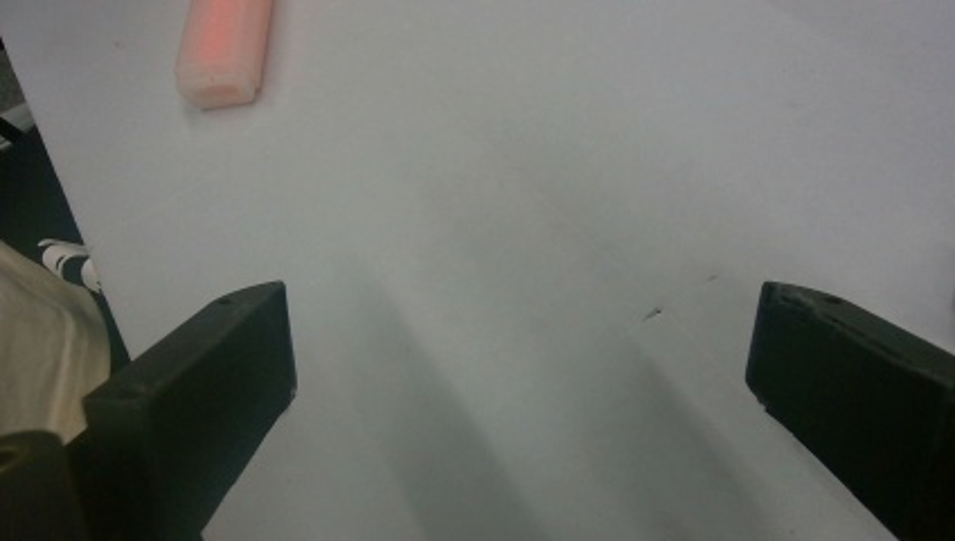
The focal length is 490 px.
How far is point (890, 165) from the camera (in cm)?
13.5
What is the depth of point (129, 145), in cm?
16.8
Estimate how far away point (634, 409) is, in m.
0.116
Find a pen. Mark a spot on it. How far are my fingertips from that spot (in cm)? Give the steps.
Where the fingertips would meet: at (515, 298), depth ≈ 11.2 cm
Pen: at (228, 46), depth ≈ 16.6 cm
Ahead = object depth − fingertip depth = 16.6 − 11.2 = 5.4 cm
Right of the fingertips ≈ -9.3 cm
Down from the fingertips ≈ -8.3 cm
Straight-line distance = √(ahead² + right² + down²) = √(5.4² + (-9.3)² + (-8.3)²) = 13.6 cm
